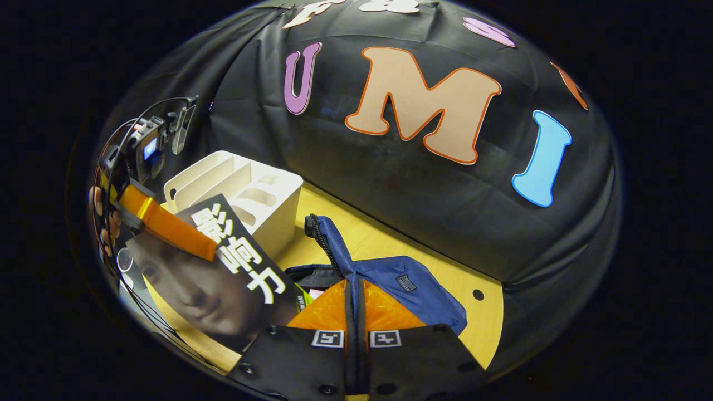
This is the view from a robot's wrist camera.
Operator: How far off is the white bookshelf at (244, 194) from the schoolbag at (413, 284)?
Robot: approx 17.6 inches
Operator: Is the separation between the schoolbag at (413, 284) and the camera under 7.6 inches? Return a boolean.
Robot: False
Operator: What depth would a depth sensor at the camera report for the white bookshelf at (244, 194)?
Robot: The depth is 13.2 inches.
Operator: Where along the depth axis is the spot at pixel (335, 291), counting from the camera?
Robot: The camera is 4.5 inches from the spot at pixel (335, 291).
